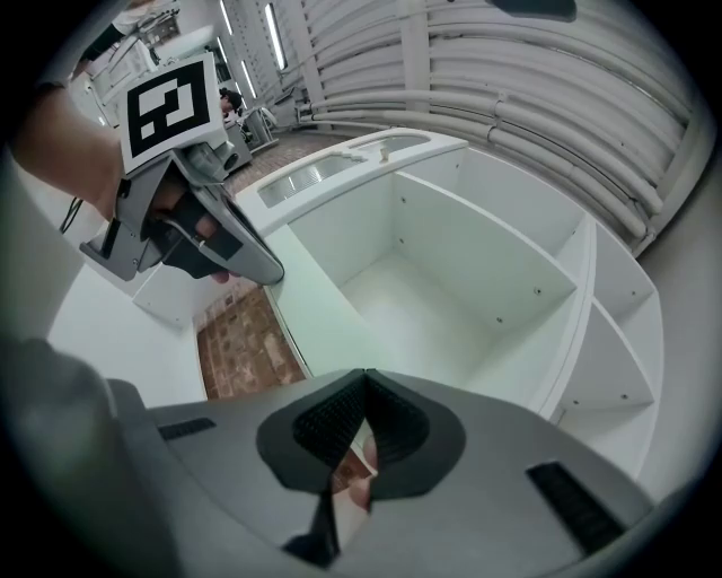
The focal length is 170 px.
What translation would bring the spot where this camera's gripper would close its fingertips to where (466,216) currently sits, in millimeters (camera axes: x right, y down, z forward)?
(179, -173, 146)

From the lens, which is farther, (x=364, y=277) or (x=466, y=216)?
(x=364, y=277)

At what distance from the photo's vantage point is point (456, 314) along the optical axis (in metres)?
0.39

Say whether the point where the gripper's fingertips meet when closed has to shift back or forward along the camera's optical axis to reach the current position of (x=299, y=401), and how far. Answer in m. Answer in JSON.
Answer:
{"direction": "back", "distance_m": 0.041}

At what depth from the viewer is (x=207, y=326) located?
56.2 cm

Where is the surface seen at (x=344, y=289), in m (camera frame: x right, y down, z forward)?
(-0.057, 0.007, 0.479)

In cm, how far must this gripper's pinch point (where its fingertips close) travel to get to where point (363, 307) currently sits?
33.5

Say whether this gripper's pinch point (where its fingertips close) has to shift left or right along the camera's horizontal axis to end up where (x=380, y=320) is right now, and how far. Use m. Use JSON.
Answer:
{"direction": "right", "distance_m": 0.046}

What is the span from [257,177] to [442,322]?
191.3 cm

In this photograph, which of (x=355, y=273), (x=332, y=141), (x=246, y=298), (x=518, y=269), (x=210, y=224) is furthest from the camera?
(x=332, y=141)

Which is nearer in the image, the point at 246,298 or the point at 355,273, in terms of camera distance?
the point at 355,273

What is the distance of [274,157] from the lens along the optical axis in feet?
5.31

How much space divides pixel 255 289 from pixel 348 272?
16.70 inches

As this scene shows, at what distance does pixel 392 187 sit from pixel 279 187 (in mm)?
271

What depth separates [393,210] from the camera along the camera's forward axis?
1.338 ft

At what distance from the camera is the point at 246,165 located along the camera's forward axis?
175.1 centimetres

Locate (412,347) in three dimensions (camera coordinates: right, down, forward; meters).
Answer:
(0.109, 0.138, 0.373)

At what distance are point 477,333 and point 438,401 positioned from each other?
15.13 inches

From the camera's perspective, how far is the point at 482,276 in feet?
0.97

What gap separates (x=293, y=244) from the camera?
0.23 meters

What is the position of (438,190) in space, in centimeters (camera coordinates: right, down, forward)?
(13.1, -17.3, 26.8)

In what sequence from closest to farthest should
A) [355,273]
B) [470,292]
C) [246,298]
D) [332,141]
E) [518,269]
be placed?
1. [518,269]
2. [470,292]
3. [355,273]
4. [246,298]
5. [332,141]

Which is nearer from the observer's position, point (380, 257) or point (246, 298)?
point (380, 257)

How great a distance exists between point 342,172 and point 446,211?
22.0 centimetres

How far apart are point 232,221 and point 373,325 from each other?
14.34 inches

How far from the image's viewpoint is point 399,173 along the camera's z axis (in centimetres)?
31.6

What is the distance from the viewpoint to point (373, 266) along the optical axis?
50.2 cm
